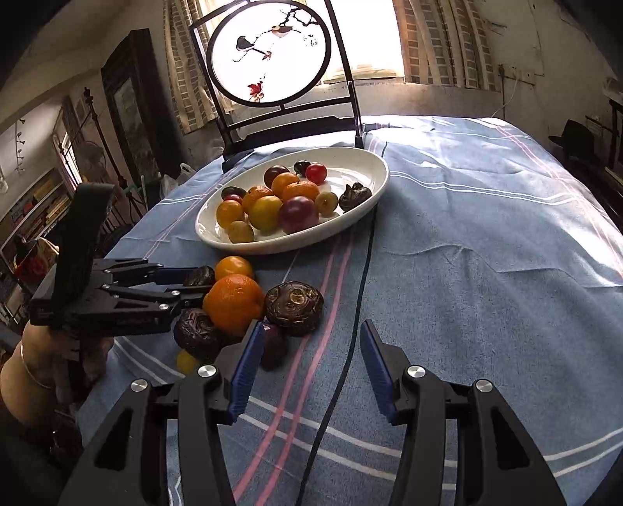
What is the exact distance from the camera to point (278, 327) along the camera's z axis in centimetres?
15.5

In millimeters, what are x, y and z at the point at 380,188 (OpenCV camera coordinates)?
(67, -77, 225)

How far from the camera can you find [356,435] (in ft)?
0.34

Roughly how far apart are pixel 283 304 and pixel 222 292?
4.4 cm

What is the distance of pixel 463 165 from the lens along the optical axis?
0.31 m

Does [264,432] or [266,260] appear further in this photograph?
[266,260]

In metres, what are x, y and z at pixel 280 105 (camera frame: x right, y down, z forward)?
(-0.077, -0.380, 0.476)

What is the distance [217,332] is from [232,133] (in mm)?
593

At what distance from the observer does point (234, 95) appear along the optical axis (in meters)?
0.46

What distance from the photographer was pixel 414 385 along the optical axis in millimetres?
68

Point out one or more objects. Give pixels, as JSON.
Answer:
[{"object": "window", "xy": [397, 43]}]

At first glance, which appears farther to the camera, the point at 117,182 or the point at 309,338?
the point at 117,182

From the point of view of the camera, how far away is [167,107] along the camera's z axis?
1.17 meters

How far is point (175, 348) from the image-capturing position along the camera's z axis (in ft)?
0.59

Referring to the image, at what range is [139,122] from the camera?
1129mm

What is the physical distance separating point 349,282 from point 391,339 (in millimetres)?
62

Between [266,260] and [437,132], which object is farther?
[437,132]
